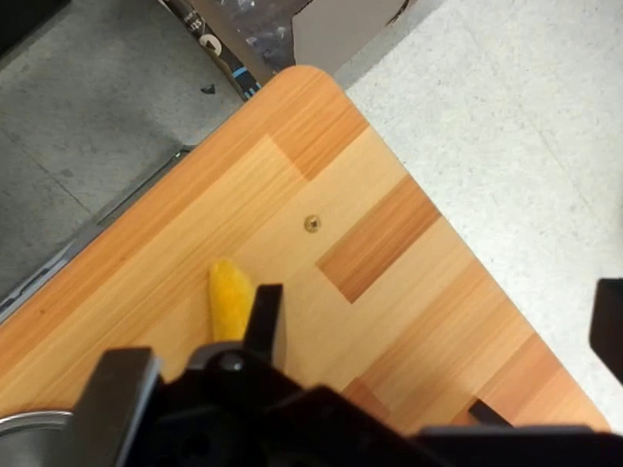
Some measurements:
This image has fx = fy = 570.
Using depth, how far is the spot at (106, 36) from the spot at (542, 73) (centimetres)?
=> Just about 71.1 cm.
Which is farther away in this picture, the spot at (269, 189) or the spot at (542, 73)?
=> The spot at (542, 73).
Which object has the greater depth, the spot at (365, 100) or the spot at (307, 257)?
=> The spot at (365, 100) is the more distant one.
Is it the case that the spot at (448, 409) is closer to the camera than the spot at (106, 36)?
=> yep
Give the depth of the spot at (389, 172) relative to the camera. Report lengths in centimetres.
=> About 29.0 cm from the camera.
